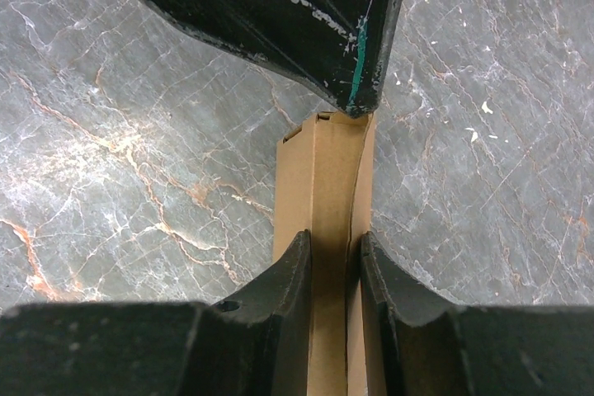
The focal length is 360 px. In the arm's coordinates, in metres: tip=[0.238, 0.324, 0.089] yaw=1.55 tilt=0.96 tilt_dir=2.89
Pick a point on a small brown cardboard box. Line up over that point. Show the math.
Small brown cardboard box: at (326, 150)
Spot straight below the gripper: (336, 239)
Offset right in the picture ≈ -0.006 m
Offset up in the picture ≈ 0.036 m
Picture right, in the arm's axes = (cos(yaw), sin(yaw)) = (cos(1.55), sin(1.55)) = (0.021, 1.000)
Picture up, in the arm's axes = (-sin(yaw), cos(yaw)) = (-1.000, 0.021)
Move = offset right · picture right + offset up · picture up = -0.006 · (0.021, 1.000) + 0.036 · (-1.000, 0.021) = (-0.036, -0.005) m
New position = tip + move = (0.238, 0.324) + (-0.036, -0.005) = (0.202, 0.319) m
Distance to move = √((-0.036)² + (-0.005)²) = 0.036 m
Lined up before moving (within 0.02 m)? 0.036 ≥ 0.02, so no
